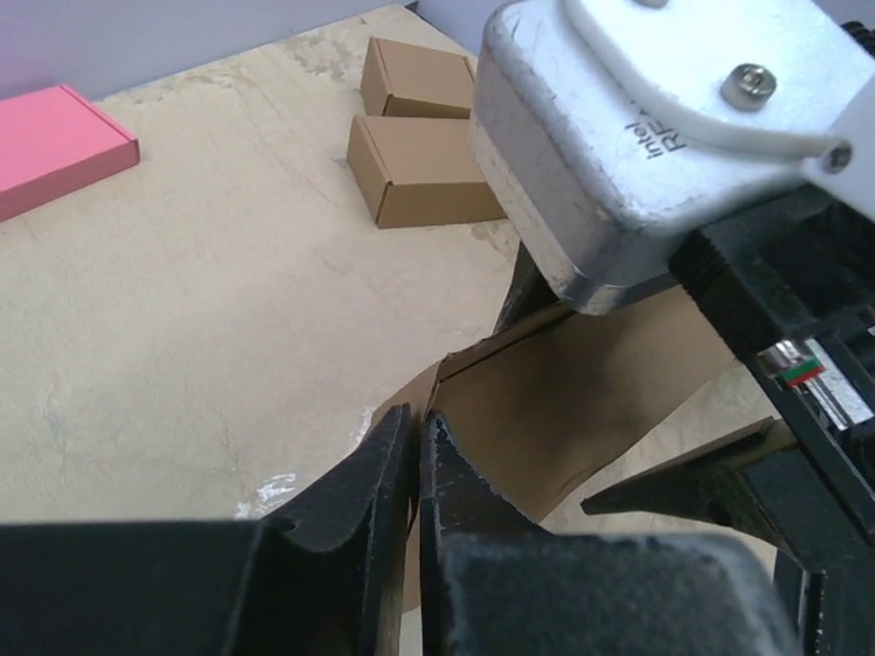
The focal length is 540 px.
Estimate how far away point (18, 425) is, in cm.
30.6
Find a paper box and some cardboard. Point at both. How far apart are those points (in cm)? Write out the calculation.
Paper box: pixel (62, 144), depth ≈ 39.4 cm
Cardboard: pixel (417, 174), depth ≈ 47.2 cm
Gap across the image ≈ 26.2 cm
Depth gap = 47.2 - 39.4 = 7.8 cm
Total distance = sqrt(gap across the image^2 + depth gap^2) = sqrt(26.2^2 + 7.8^2) = 27.3 cm
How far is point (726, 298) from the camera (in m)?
0.111
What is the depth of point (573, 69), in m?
0.118
